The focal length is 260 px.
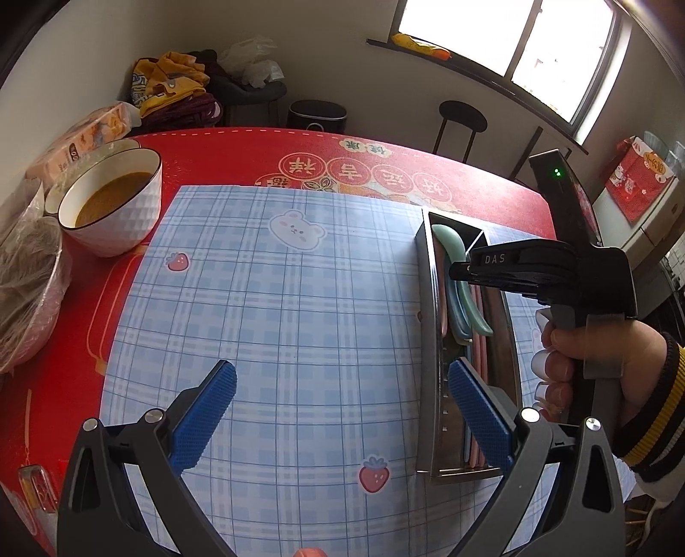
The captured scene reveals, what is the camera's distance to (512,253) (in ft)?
0.462

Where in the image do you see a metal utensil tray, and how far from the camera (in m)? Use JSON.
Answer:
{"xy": [426, 308], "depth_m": 0.245}

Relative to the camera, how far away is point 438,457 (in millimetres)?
146

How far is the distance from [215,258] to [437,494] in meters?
0.310

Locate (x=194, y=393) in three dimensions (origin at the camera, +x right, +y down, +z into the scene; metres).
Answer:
(-0.053, 0.040, 0.080)

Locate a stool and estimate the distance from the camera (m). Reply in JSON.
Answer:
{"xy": [462, 113], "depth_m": 0.928}

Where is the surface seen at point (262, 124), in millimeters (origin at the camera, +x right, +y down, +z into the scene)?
(-340, -695, 959)

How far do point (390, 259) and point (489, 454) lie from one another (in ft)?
0.805

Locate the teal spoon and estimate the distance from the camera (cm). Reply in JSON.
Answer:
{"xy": [454, 248], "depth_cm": 25.9}

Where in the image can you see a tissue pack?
(81, 141)

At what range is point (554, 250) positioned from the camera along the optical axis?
0.370 ft

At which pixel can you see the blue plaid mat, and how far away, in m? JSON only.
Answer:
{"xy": [278, 299], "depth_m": 0.240}

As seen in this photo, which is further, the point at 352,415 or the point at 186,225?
the point at 186,225

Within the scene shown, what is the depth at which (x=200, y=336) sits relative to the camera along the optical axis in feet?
0.672

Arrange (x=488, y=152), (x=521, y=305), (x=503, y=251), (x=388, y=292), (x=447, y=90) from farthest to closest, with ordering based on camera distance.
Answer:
(x=488, y=152) > (x=447, y=90) > (x=521, y=305) > (x=388, y=292) > (x=503, y=251)

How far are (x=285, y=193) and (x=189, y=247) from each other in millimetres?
143

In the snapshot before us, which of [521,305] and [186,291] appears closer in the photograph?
[186,291]

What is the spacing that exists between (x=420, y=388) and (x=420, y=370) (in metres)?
0.017

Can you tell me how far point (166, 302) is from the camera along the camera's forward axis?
0.701 feet

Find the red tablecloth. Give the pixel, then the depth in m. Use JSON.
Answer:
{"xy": [257, 150], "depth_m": 0.383}

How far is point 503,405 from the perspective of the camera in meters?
0.073

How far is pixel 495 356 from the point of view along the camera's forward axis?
9.06 inches

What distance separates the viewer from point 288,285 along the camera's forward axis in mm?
251
